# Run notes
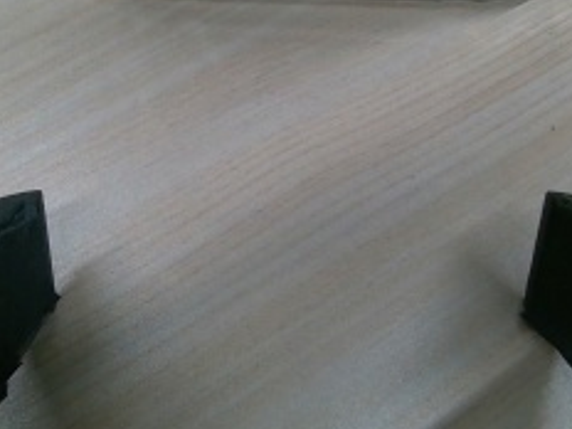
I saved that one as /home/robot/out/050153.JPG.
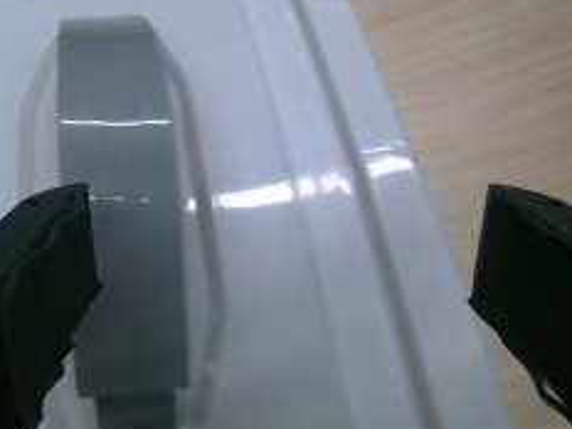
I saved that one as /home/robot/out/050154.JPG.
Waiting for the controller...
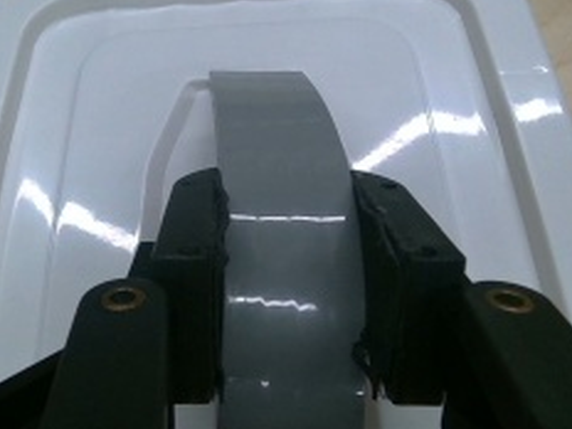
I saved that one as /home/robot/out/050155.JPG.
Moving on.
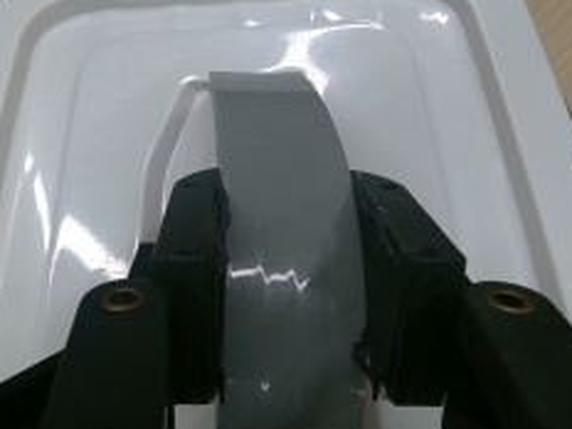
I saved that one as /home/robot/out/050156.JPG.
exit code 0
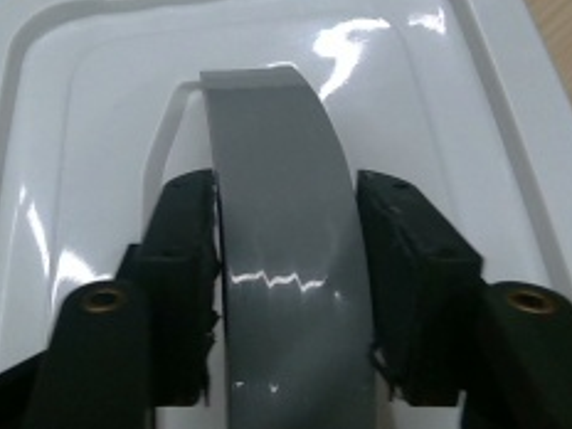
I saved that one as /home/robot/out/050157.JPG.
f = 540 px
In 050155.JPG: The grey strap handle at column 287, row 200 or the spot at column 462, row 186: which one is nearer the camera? grey strap handle at column 287, row 200
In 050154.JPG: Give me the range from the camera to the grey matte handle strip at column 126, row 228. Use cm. 10.1
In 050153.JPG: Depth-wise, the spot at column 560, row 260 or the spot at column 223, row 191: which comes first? spot at column 560, row 260
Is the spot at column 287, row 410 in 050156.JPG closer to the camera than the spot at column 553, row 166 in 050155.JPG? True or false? true
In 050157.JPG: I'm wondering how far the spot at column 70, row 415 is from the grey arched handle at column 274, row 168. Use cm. 6.1
